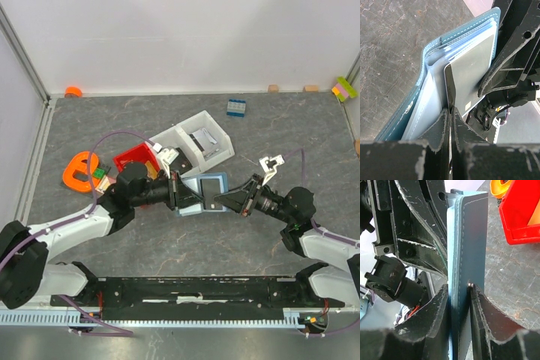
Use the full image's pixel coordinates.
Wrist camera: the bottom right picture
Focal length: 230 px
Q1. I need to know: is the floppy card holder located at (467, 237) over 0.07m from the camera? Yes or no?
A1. Yes.

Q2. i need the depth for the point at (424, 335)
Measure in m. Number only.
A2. 0.071

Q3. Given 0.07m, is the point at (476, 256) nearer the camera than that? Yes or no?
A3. No.

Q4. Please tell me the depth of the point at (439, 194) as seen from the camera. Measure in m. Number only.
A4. 0.203

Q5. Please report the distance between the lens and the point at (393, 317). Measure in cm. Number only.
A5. 66.7

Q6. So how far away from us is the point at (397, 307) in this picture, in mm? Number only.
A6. 680

